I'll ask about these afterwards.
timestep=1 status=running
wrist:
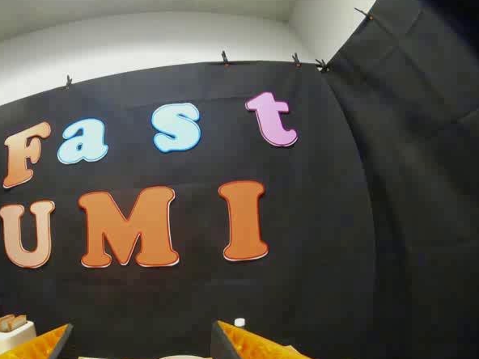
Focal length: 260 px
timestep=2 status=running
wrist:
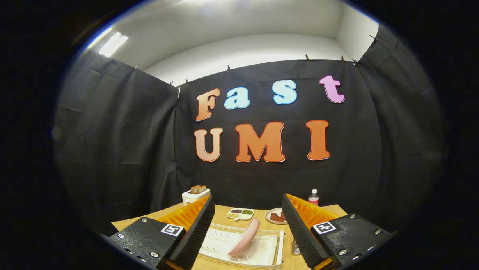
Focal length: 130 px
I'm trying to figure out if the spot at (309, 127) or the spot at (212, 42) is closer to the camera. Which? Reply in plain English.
The spot at (309, 127), by the look of it.
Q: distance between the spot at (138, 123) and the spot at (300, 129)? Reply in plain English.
The distance is about 122 centimetres.
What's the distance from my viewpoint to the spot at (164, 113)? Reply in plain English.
I'd estimate 112 centimetres.
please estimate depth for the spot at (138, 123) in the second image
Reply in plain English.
It's about 87 centimetres away.
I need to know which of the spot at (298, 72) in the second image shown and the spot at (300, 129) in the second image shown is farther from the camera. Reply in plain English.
the spot at (298, 72) in the second image shown
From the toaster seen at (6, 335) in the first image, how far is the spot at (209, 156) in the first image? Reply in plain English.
~93 centimetres
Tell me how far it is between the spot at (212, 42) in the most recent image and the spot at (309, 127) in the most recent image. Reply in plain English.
Somewhere around 236 centimetres.
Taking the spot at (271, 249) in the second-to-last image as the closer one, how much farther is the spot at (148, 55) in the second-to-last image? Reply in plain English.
It's 52 centimetres deeper.
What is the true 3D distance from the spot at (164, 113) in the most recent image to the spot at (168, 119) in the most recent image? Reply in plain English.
8 centimetres
